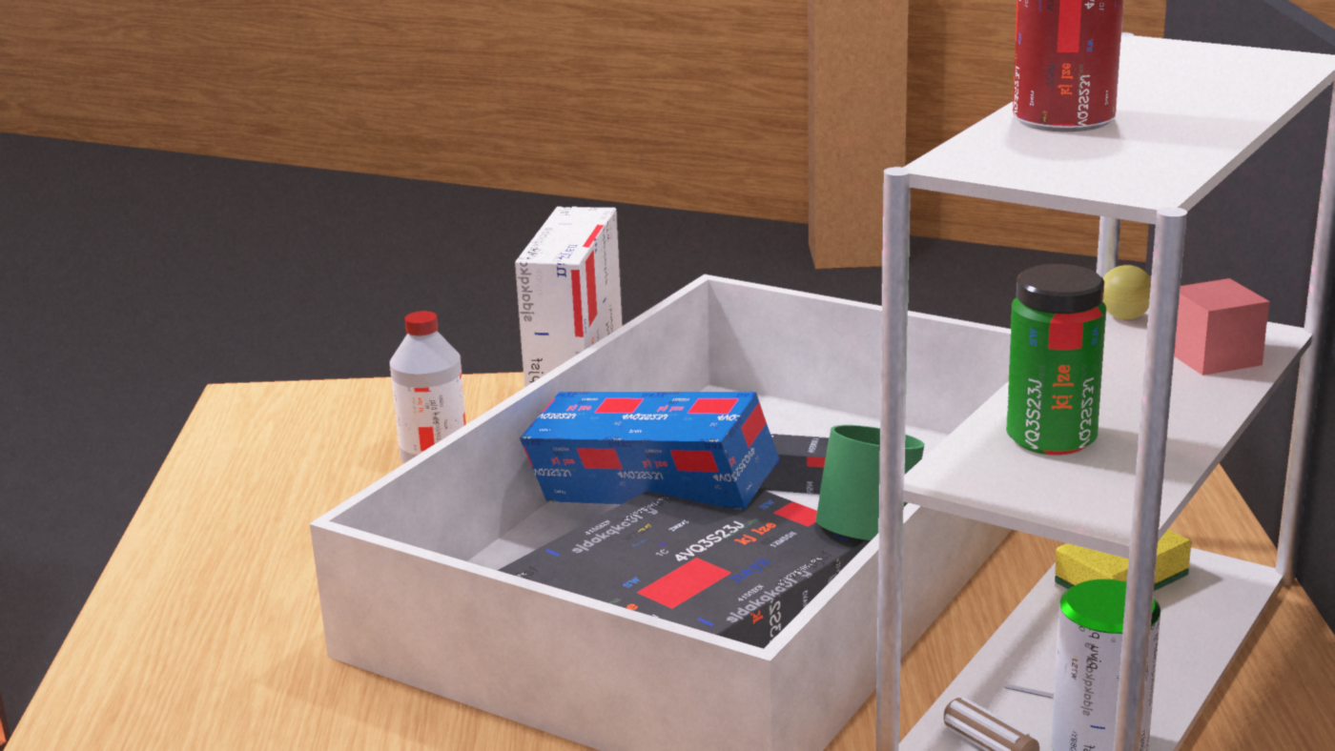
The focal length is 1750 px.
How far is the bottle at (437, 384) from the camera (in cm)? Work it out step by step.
Actual size ≈ 6.5 cm
Edges: (393, 389), (461, 382)
Size in the image = √((461 − 393)² + (389 − 382)²) = 68 px
Depth = focal length × actual size ÷ size in the image = 1750 × 6.5 ÷ 68 = 167.3 cm
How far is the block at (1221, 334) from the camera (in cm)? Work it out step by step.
Actual size ≈ 7.3 cm
Edges: (1218, 372), (1226, 279)
Size in the image = √((1226 − 1218)² + (372 − 279)²) = 93 px
Depth = focal length × actual size ÷ size in the image = 1750 × 7.3 ÷ 93 = 137.4 cm
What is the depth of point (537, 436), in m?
1.52
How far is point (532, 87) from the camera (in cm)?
511.2
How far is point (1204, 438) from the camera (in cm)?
118.8
